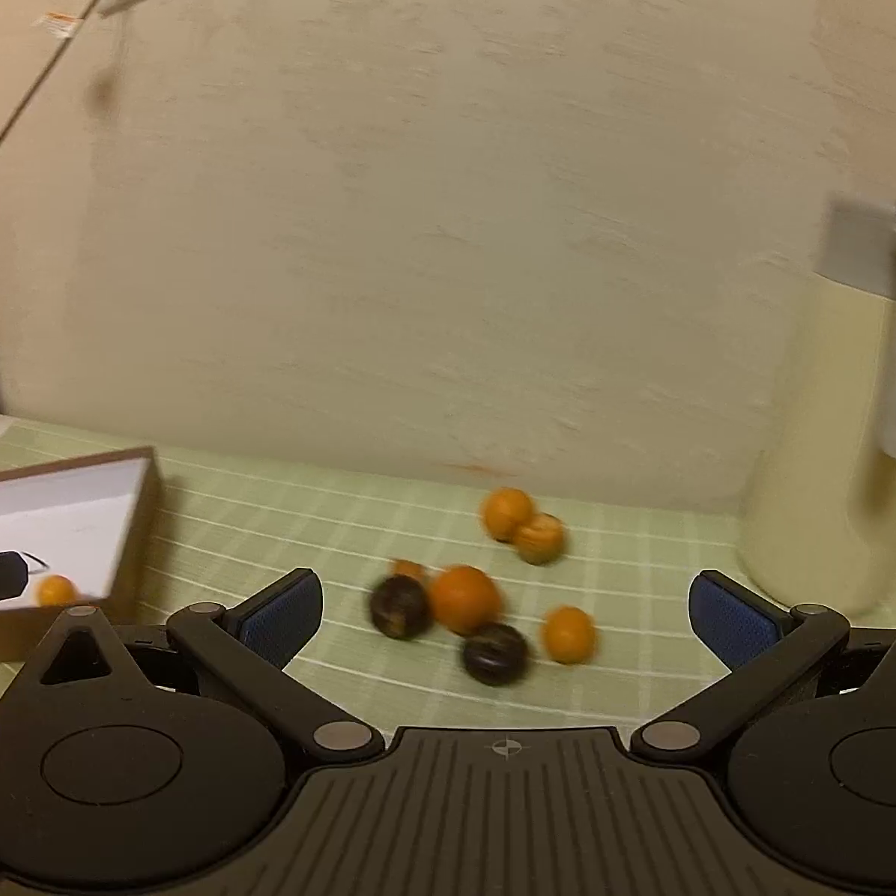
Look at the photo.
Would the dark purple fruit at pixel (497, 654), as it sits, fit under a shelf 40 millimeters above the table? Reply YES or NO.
YES
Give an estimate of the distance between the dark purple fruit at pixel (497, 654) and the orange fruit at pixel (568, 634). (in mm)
41 millimeters
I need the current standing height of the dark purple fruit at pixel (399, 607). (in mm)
26 millimeters
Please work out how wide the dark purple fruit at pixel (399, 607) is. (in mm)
35 millimeters
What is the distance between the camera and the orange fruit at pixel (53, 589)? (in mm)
274 millimeters
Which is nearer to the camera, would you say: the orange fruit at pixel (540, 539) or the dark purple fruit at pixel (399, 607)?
the dark purple fruit
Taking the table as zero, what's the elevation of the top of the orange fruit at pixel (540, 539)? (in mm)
23 millimeters
